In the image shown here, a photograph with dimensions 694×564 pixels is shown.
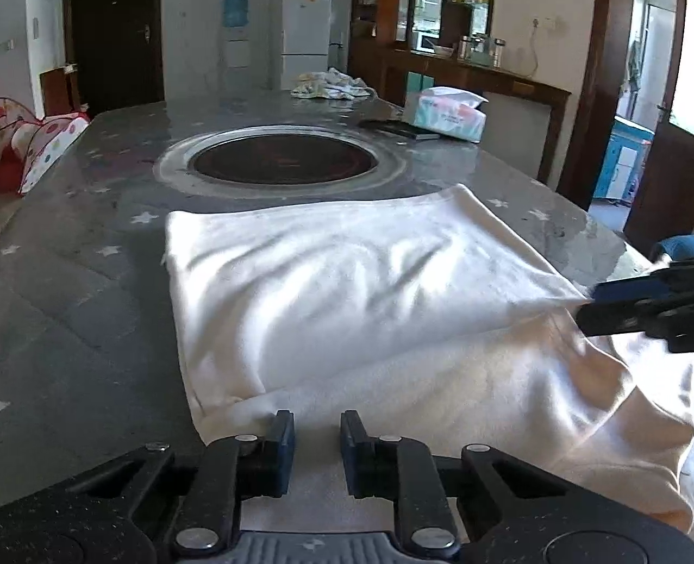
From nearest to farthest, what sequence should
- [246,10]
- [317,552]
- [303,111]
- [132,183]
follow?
[317,552], [132,183], [303,111], [246,10]

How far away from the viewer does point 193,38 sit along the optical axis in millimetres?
3426

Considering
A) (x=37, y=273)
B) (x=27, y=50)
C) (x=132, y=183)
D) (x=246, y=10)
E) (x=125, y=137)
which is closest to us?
(x=37, y=273)

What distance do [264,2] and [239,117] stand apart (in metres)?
3.82

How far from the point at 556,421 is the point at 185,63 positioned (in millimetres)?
4487

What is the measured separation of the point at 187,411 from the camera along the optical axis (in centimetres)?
16.8

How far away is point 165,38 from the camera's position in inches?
131.15

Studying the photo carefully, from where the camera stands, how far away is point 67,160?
495 millimetres

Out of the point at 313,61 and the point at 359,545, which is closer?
the point at 359,545

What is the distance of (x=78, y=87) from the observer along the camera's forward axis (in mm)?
3205

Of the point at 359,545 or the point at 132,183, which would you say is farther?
the point at 132,183

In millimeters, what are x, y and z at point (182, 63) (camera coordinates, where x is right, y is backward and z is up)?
(-1652, -3536, 2342)

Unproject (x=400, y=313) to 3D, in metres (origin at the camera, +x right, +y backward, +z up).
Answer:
(0.031, -0.230, -0.018)

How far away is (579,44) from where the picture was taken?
1637 mm

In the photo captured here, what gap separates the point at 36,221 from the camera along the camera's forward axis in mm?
322

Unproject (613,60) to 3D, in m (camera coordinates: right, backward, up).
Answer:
(1.459, -1.586, 1.239)

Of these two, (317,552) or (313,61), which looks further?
(313,61)

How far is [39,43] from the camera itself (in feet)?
7.56

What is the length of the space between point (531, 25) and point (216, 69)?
10.218 ft

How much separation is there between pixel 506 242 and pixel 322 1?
4066 mm

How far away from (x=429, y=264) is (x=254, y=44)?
427.8cm

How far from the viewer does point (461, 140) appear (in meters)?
0.65

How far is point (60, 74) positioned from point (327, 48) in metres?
2.60
